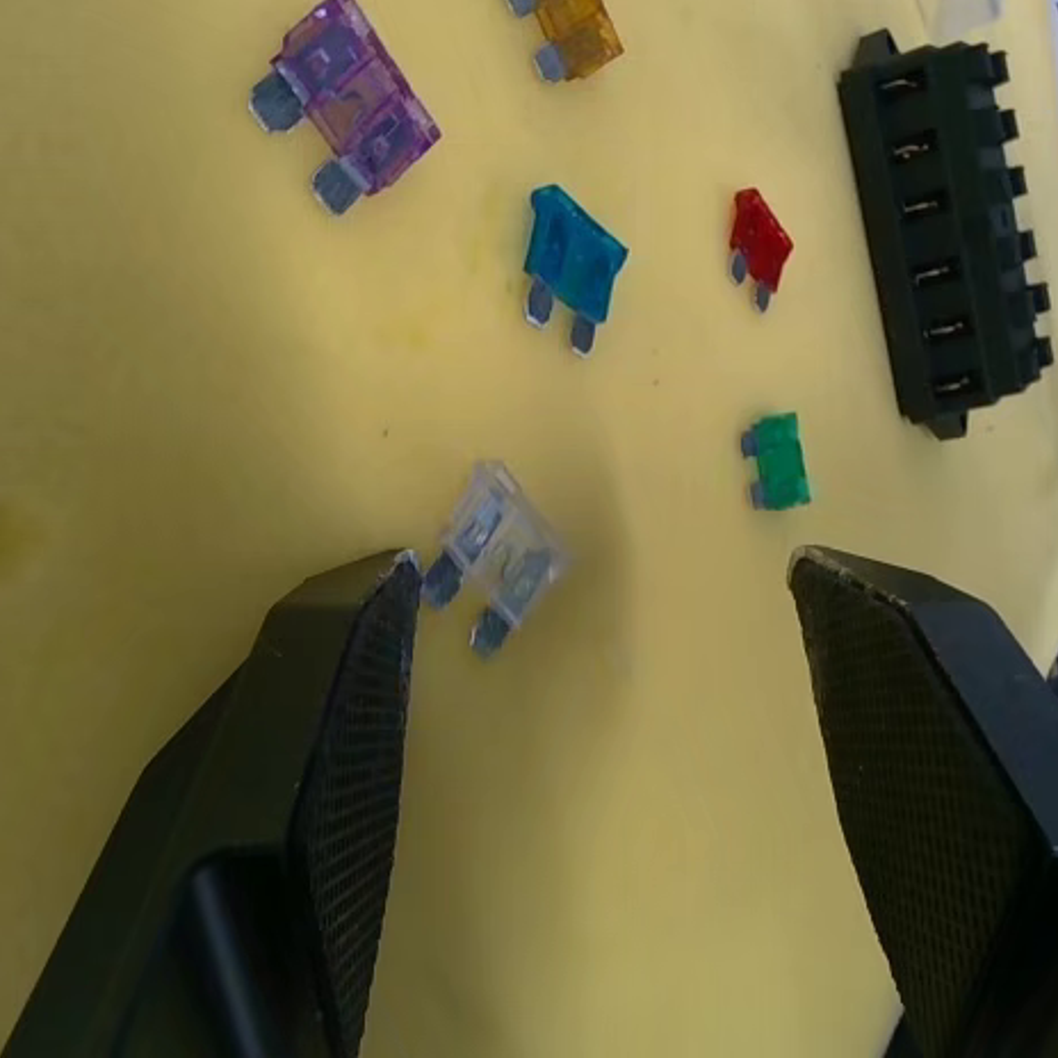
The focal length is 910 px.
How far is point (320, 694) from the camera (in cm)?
6.5
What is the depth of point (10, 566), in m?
0.07
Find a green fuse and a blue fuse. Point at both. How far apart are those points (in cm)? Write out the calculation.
Green fuse: pixel (783, 486), depth ~ 17.2 cm
Blue fuse: pixel (575, 258), depth ~ 12.9 cm
Gap across the image ~ 5.3 cm
Depth gap = 17.2 - 12.9 = 4.3 cm
Straight-line distance = sqrt(gap across the image**2 + depth gap**2) = sqrt(5.3**2 + 4.3**2) = 6.8 cm
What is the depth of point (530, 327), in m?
0.12
